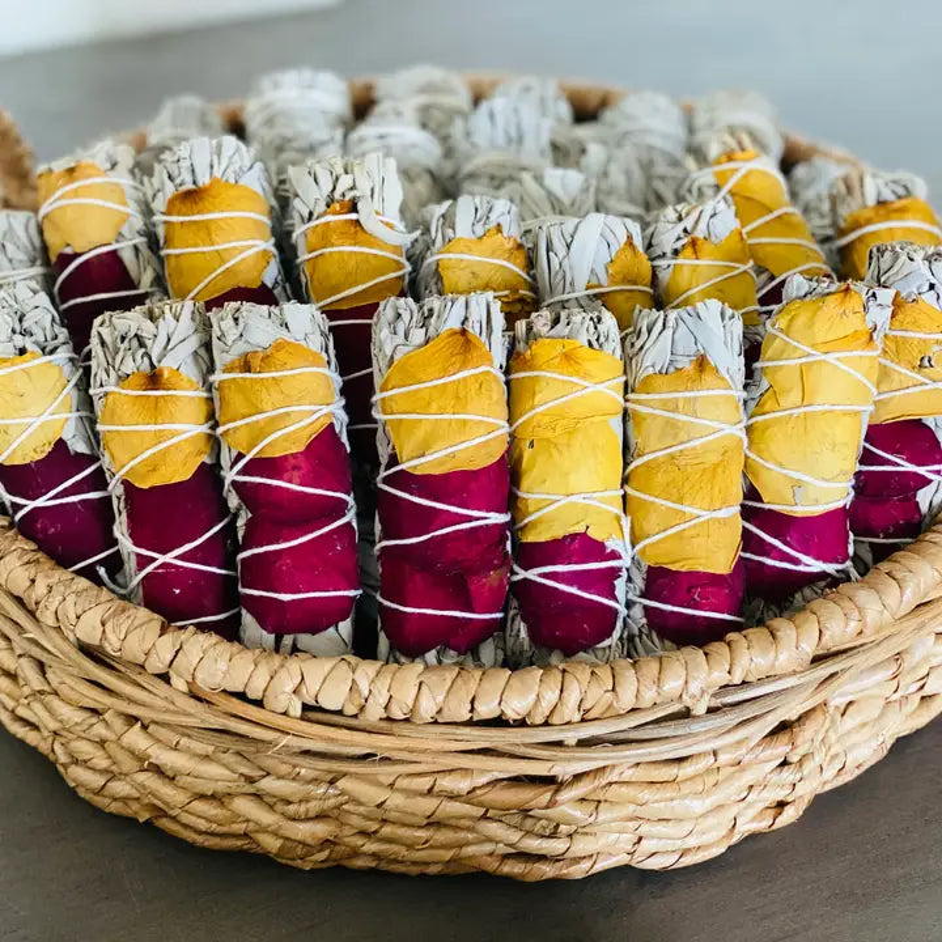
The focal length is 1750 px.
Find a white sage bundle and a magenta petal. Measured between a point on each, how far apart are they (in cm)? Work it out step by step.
White sage bundle: at (441, 479), depth ≈ 46.1 cm
Magenta petal: at (174, 531), depth ≈ 47.8 cm
Offset in the image plane ≈ 7.4 cm
Depth offset = 47.8 - 46.1 = 1.7 cm
Straight-line distance = √(offset in the image plane² + depth offset²) = √(7.4² + 1.7²) = 7.6 cm
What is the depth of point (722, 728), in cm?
46.3
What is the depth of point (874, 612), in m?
0.463
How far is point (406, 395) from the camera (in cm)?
46.1
